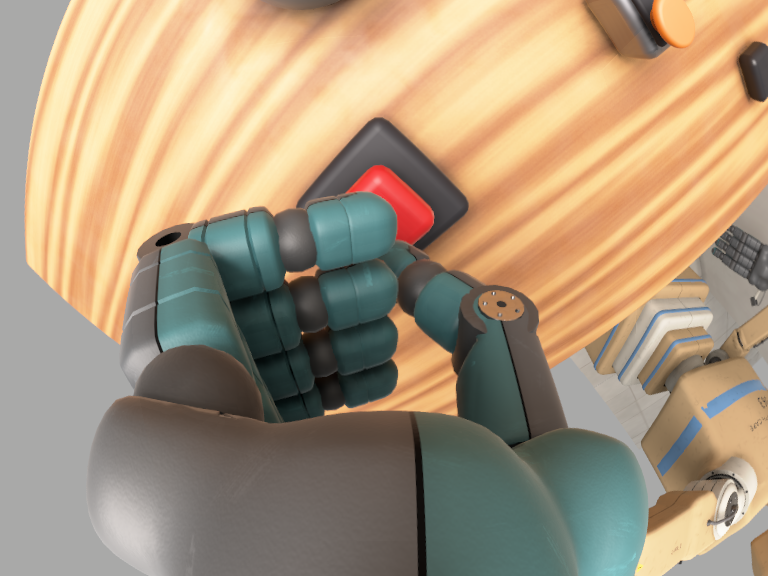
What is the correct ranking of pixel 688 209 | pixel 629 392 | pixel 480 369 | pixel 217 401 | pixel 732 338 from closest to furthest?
pixel 217 401, pixel 480 369, pixel 688 209, pixel 732 338, pixel 629 392

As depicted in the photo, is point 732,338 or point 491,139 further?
point 732,338

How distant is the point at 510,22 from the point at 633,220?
212mm

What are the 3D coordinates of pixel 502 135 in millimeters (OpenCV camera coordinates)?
(88, -114, 211)

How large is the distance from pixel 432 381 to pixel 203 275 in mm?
349

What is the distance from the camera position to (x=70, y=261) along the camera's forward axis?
283 mm

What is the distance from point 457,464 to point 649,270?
38.3cm

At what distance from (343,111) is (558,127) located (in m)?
0.16

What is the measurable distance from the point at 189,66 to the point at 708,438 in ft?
2.94

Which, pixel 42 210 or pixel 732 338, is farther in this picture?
pixel 732 338

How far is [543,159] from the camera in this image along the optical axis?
21.9cm

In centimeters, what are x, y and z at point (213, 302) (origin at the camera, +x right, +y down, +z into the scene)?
(-3.6, 0.3, 6.2)

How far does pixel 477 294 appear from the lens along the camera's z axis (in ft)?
0.41

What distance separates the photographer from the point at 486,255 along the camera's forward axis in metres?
0.27

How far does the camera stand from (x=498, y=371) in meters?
0.09

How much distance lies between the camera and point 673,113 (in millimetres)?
174

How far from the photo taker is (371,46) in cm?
17.6

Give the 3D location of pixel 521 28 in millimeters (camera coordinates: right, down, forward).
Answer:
(96, -182, 160)

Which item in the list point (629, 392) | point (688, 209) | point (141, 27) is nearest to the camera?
point (141, 27)

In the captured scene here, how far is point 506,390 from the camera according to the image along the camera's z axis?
8.6 centimetres

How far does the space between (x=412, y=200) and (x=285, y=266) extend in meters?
0.12

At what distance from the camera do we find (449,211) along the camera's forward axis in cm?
22.7

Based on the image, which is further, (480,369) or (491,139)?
(491,139)
